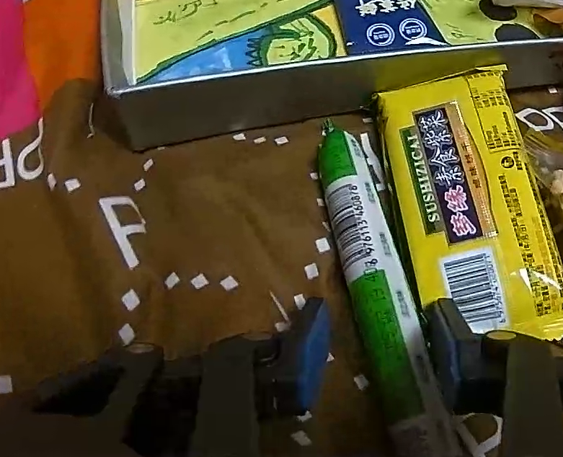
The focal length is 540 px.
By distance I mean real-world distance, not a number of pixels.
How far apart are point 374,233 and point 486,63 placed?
9.0cm

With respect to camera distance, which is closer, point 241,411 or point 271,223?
point 241,411

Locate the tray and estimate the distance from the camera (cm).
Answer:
(259,112), 19.3 cm

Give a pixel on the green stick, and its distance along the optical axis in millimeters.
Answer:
(368, 256), 157 millimeters

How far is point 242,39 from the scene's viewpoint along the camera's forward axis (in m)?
0.226

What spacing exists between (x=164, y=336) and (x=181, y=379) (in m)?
0.046

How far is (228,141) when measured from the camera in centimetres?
19.7

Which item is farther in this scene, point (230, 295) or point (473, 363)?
point (230, 295)

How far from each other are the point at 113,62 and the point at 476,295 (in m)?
0.145

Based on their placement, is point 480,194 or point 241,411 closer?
point 241,411

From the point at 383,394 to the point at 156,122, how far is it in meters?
0.118

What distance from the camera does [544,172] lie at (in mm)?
166

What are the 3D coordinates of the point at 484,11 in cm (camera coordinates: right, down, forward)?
(9.9, -10.9, 23.7)

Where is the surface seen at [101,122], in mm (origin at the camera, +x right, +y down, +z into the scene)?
(-65, -36, 180)

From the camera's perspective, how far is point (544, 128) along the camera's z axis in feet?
0.679

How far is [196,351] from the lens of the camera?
0.436 ft

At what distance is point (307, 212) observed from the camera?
17.6 cm

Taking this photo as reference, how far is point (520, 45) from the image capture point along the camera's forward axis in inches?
7.26

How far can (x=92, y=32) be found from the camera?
0.618ft
